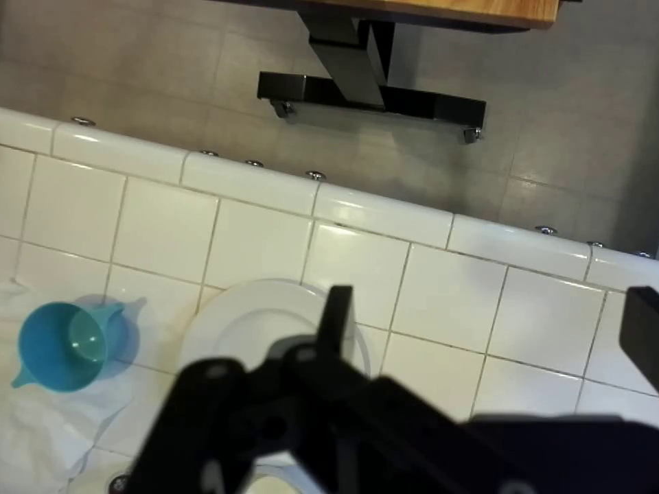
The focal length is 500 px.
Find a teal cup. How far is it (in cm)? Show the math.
Location: (72, 335)
Endpoints: (67, 392), (68, 303)
Span in the image = √((68 - 67)² + (392 - 303)²) = 89 px
Actual span ≈ 9.5 cm
Distance = focal length · actual span / span in the image = 500 · 9.5 / 89 = 53.4 cm
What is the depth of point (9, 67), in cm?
157.0
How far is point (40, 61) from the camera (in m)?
1.562
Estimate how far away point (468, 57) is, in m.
1.459
